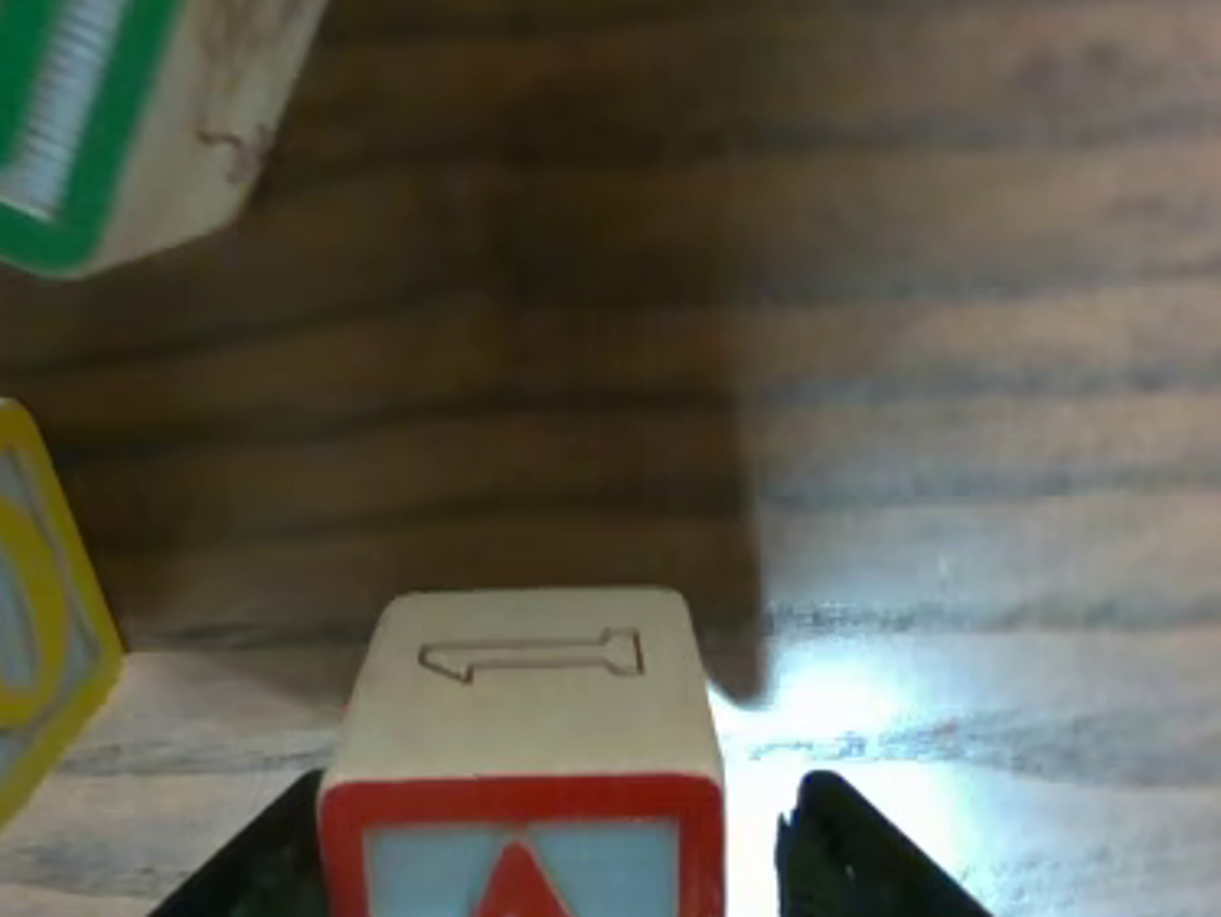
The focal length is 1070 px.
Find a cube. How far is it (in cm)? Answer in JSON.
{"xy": [527, 781], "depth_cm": 7.6}
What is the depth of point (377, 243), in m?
0.093
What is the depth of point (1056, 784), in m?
0.110
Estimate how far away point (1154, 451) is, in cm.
9.8
